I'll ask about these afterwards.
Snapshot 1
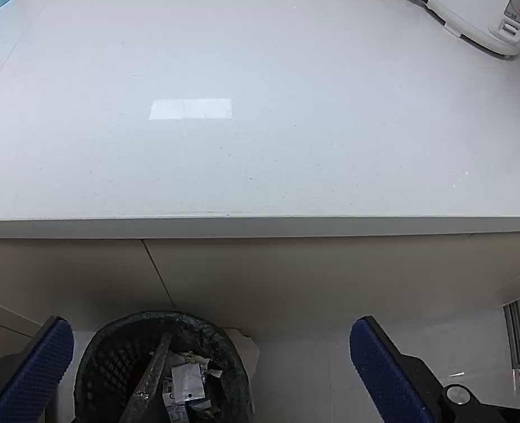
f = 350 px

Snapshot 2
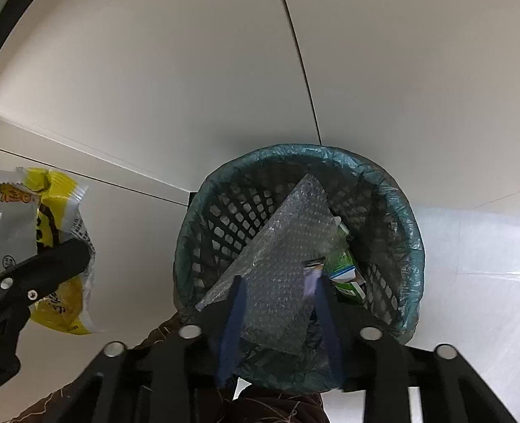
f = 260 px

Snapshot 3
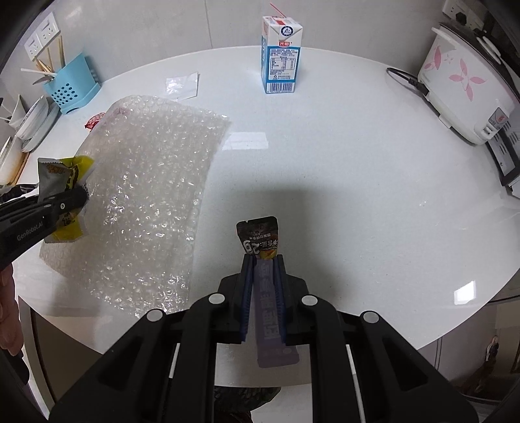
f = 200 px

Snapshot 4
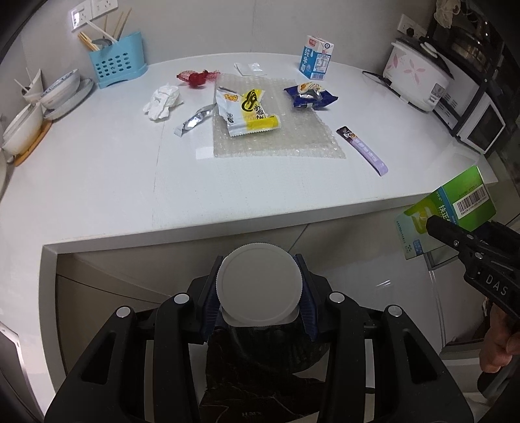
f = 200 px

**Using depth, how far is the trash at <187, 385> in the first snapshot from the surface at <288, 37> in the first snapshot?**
24.3 inches

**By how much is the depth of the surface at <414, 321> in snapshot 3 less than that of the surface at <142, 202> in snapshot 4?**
2.4 inches

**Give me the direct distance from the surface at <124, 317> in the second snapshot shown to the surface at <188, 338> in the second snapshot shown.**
24.3 inches

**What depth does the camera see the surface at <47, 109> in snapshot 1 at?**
11.6 inches

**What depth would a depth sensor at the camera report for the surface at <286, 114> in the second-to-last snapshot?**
9.2 inches

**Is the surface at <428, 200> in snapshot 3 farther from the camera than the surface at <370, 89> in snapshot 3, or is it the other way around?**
the surface at <370, 89> in snapshot 3

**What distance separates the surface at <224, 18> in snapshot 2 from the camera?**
4.2 inches

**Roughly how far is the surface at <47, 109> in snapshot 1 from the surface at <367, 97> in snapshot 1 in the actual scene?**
13.2 inches

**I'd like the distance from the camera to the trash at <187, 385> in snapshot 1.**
23.8 inches

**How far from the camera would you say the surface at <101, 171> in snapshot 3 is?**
8.0 inches

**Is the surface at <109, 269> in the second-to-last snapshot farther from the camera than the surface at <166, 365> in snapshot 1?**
nope

